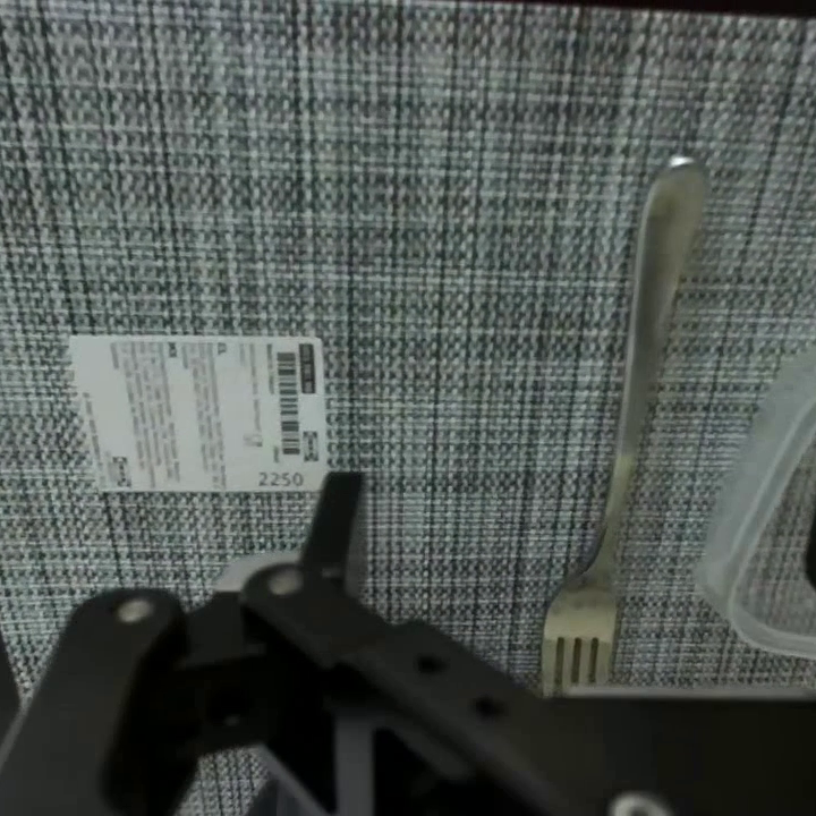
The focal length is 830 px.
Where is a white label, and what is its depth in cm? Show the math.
Pixel: (200, 415)
Endpoints: (79, 414), (328, 414)
Size in the image = 328 - 79 = 249 px
True size ~ 6.2 cm
Distance from the camera = focal length * true size / size in the image = 830 * 6.2 / 249 = 20.7 cm
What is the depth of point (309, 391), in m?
0.210
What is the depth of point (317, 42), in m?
0.171
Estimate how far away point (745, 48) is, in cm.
17.5
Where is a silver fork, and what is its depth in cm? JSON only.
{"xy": [638, 350], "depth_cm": 20.4}
